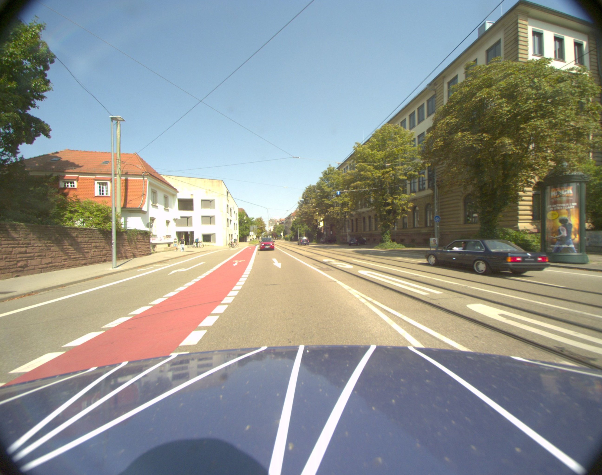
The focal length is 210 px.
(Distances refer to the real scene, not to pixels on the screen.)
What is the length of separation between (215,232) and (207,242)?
253 cm

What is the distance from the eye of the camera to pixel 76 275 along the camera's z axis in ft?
34.1

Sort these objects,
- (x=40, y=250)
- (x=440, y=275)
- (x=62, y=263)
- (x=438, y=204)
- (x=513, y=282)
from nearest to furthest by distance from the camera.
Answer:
1. (x=513, y=282)
2. (x=440, y=275)
3. (x=40, y=250)
4. (x=62, y=263)
5. (x=438, y=204)

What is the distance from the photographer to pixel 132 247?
1757cm

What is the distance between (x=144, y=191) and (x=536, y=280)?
2770 centimetres

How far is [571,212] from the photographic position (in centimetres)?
1036

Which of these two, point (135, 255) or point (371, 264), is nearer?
point (371, 264)

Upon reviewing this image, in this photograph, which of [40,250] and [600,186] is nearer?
[40,250]

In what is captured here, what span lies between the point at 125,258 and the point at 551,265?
24.0 meters

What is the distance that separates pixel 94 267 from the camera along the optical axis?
513 inches

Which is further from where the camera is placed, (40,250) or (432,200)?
(432,200)

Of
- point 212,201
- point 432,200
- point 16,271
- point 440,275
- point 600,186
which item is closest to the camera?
point 440,275

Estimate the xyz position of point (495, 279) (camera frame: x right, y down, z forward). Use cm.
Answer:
(674, 139, 736)

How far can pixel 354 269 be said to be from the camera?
10518 mm

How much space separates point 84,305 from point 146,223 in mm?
18400

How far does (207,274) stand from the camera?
10.4m

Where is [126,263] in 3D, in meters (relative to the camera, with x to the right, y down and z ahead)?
(-12.50, 1.68, 15.06)

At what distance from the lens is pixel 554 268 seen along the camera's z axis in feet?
21.1

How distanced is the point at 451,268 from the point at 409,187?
2286 centimetres

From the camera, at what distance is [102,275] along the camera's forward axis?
10.6 m

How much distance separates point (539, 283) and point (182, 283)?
1271 centimetres

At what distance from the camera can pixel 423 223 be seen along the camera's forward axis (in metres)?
27.2

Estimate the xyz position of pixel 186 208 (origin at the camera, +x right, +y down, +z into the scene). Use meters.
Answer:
(-23.24, -6.26, 42.58)
